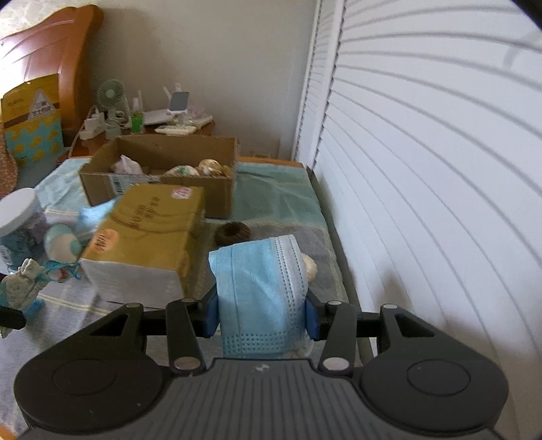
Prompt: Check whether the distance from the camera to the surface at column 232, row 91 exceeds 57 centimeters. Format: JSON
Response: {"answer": true}

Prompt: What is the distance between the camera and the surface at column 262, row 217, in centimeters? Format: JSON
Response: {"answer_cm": 34.0}

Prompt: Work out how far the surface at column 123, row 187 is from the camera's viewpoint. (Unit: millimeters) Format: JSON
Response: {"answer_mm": 296}

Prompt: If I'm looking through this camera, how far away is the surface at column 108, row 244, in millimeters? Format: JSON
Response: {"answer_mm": 195}

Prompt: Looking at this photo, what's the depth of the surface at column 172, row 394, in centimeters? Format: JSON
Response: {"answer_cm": 4.4}

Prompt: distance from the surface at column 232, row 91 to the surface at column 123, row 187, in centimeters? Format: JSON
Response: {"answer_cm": 75.9}

